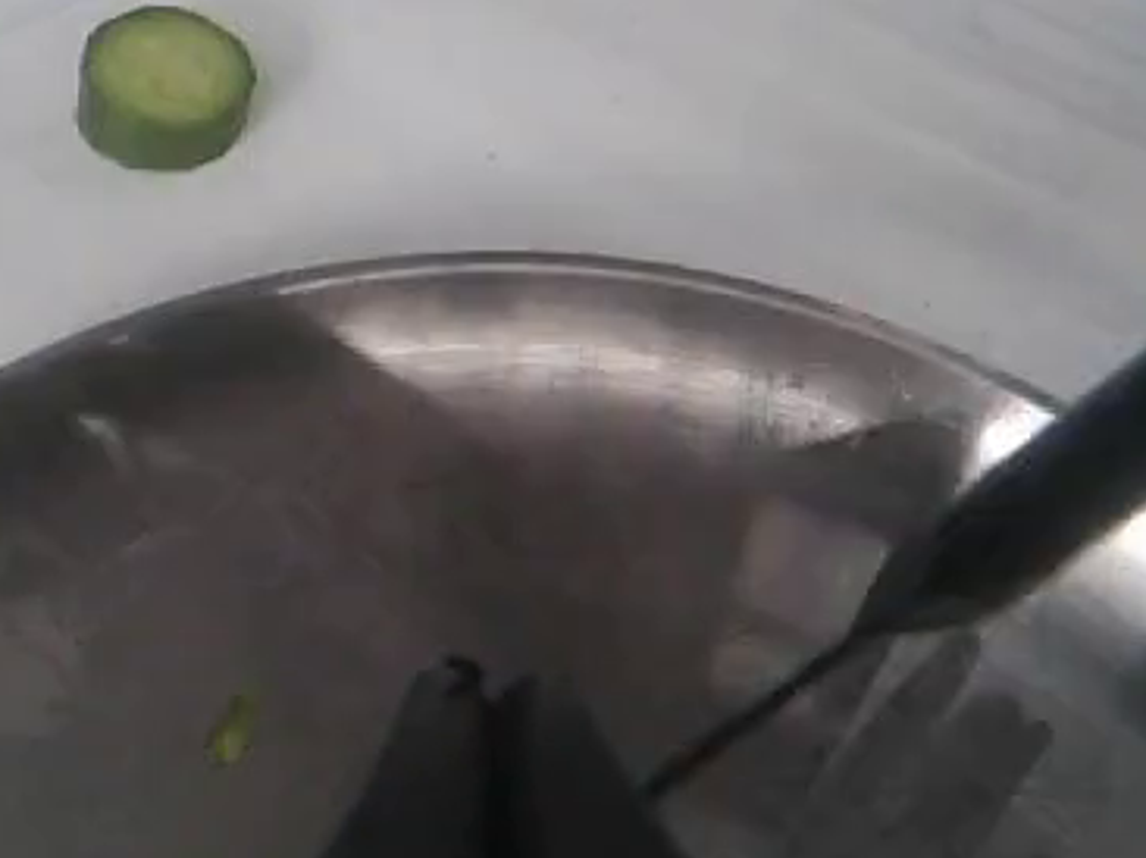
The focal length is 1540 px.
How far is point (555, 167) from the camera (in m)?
0.261
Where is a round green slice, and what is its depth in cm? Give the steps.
Location: (170, 82)
Edge pixels: (79, 87), (252, 87)
Apparent size = 252 - 79 = 173 px
Actual size ~ 2.7 cm
Distance = focal length * actual size / apparent size = 1540 * 2.7 / 173 = 24.0 cm
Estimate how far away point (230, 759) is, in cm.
20.1
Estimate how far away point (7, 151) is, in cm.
25.2
